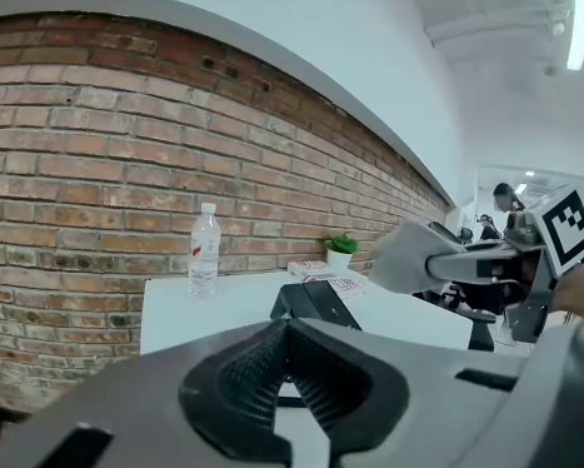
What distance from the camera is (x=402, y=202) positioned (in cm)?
124.4

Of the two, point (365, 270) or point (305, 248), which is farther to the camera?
point (365, 270)

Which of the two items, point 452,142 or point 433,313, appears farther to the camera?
point 452,142

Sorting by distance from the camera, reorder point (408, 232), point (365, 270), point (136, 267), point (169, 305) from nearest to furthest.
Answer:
point (408, 232)
point (169, 305)
point (136, 267)
point (365, 270)

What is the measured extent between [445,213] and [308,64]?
9.477 ft

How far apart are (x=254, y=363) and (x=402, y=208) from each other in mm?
1463

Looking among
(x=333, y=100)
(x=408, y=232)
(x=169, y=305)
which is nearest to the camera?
(x=408, y=232)

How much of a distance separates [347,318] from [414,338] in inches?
8.67

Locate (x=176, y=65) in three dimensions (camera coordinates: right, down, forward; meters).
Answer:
(-0.307, -0.456, 0.352)

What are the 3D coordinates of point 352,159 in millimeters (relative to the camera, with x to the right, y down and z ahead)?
(283, -347, 830)

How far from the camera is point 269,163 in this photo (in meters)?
0.591

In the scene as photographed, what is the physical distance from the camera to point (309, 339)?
8.8 centimetres

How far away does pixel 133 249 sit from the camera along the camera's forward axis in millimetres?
403

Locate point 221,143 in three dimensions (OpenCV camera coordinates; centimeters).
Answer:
(-19.9, -26.0, 48.6)

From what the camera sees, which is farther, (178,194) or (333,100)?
(333,100)

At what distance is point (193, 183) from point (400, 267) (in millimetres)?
507

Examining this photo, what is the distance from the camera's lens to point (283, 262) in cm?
71.0

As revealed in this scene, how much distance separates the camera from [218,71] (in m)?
0.421

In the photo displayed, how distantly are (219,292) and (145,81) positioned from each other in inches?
23.37

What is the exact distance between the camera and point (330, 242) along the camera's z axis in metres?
0.805

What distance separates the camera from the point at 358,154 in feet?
2.786

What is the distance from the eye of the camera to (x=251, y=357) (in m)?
0.073

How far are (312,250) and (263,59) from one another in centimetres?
71.3
